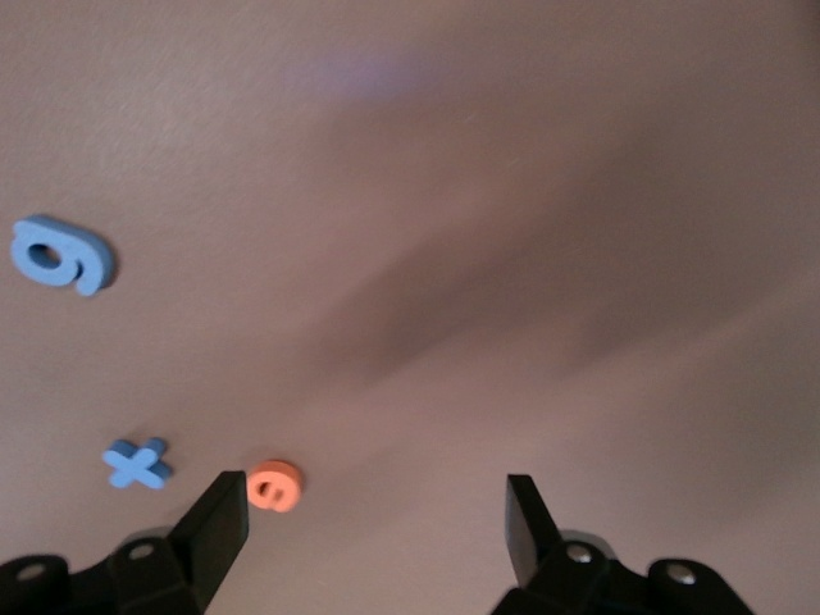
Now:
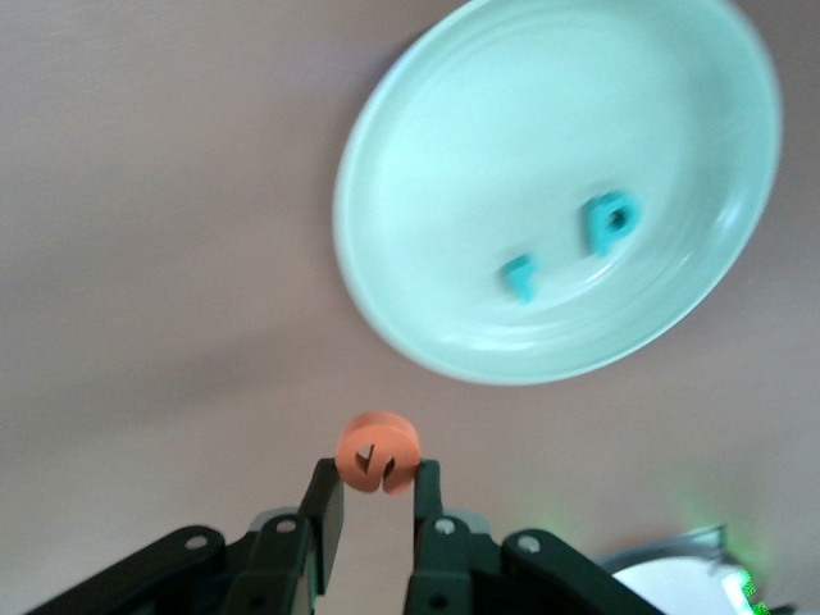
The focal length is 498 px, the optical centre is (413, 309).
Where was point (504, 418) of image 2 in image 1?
out of view
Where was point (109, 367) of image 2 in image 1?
[493, 252]
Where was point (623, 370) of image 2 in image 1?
out of view
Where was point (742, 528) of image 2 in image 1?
out of view
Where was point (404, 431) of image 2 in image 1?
moved
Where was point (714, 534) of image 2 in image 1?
out of view
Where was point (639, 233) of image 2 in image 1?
out of view
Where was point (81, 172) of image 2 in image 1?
out of view
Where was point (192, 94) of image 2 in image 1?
out of view
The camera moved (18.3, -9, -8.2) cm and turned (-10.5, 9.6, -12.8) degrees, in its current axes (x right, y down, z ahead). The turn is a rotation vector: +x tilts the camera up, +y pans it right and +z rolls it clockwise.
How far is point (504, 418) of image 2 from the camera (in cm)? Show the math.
Same point in image 1: out of view, so can't triangulate
Estimated depth: about 33.8 cm
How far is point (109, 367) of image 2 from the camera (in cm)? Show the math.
Same point in image 1: (493, 252)
Lens distortion: small
With the camera's turn undone = (493, 252) rotated by (10.5, -9.6, 12.8) degrees = (432, 169)
Disparity in x = 432 - 109 = 323 px
Pixels from centre = 432 - 413 = 19 px
Depth = (focal length * move right - pixels from centre * move ahead) / disparity = (498 * 18.3 - 19 * (-8.2)) / 323 = (9113.4 - (-155.8)) / 323 = 9269.2 / 323 = 28.7 cm
